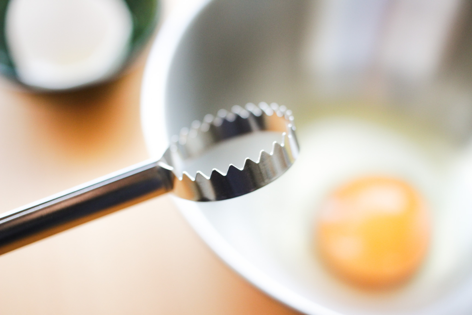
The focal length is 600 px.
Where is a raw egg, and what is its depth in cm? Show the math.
Location: (373, 231)
Endpoints: (318, 247), (428, 215)
Apparent size = √((428 − 318)² + (247 − 215)²) = 115 px
True size ≈ 3.9 cm
Depth = focal length × true size ÷ apparent size = 600 × 3.9 ÷ 115 = 20.3 cm
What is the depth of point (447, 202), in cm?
22.3
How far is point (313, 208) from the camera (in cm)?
22.3
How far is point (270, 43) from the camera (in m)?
0.215
